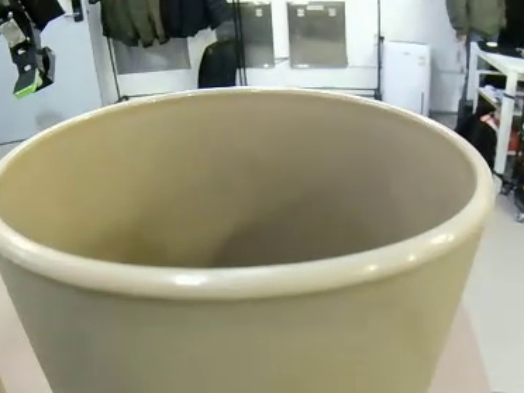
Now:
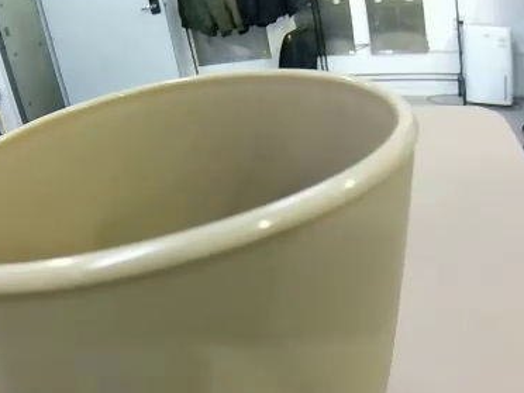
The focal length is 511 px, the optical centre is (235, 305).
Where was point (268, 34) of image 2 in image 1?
[188, 45]
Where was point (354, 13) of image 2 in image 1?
[275, 26]
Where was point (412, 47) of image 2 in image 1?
[331, 62]
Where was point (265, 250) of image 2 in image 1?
moved
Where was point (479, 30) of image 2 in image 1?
[399, 47]
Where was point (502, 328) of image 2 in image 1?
out of view
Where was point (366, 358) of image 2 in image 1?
on the gripper
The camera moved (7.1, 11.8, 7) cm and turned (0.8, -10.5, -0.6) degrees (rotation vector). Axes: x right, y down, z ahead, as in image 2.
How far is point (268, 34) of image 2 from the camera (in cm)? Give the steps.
Match in image 1: (188, 45)
Lens distortion: too large to triangulate
Depth by eye ~ 345.8 cm
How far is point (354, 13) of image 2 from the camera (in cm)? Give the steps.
Match in image 1: (275, 26)
Lens distortion: too large to triangulate
Depth by eye ~ 322.6 cm
